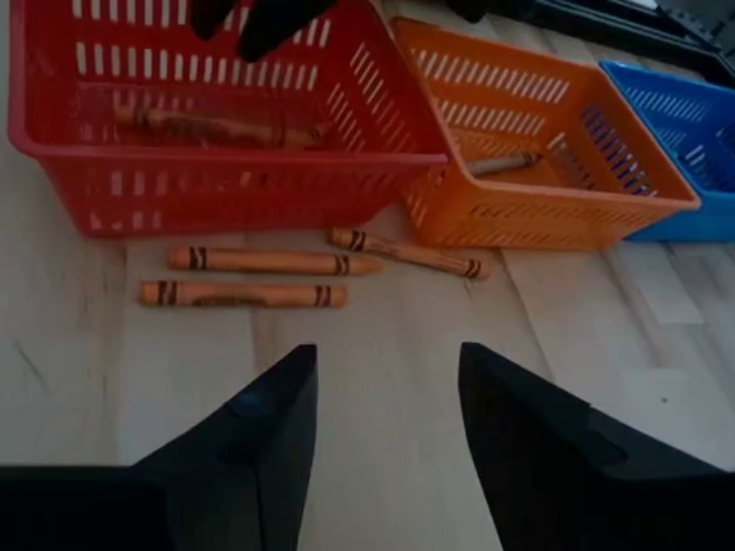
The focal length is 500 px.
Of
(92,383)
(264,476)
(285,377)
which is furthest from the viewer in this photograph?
(92,383)

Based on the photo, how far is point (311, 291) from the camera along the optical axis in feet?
0.665

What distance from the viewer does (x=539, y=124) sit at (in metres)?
0.328

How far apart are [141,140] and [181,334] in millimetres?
98

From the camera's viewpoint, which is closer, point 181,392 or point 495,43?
point 181,392

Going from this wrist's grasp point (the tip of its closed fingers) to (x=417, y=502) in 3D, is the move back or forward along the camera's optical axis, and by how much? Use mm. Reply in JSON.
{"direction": "forward", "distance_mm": 68}

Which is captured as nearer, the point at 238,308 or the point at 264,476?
the point at 264,476

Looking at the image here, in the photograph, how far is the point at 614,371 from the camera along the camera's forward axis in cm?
25.4

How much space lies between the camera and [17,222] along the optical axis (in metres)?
0.176

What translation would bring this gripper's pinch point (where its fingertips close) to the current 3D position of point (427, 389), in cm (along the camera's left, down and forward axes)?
(-2.0, 2.8, 9.6)

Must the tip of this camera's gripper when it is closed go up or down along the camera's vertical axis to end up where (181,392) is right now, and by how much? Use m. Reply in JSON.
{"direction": "down", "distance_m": 0.021}

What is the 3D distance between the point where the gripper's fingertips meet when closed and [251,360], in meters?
0.088

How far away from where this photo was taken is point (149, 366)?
0.166 m

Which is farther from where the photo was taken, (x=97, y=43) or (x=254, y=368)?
(x=97, y=43)

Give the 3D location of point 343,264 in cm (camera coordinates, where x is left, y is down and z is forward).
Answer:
(1.1, -0.5, 21.7)

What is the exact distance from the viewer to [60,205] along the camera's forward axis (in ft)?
0.610

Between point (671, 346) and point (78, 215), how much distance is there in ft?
0.982

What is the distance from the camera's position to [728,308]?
1.071 feet

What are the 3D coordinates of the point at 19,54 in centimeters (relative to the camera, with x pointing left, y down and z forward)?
(10.6, -6.7, 14.4)

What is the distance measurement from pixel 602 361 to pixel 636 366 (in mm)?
22

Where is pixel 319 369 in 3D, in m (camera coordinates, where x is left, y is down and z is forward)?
(0.019, 0.036, 0.191)

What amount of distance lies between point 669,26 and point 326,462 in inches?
24.41

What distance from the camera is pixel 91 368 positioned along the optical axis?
0.521 feet

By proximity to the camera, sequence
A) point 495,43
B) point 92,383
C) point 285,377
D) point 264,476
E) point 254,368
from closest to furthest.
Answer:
point 264,476
point 285,377
point 92,383
point 254,368
point 495,43

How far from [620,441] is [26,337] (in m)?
0.171

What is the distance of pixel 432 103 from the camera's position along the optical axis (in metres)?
0.214

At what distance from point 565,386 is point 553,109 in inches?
7.15
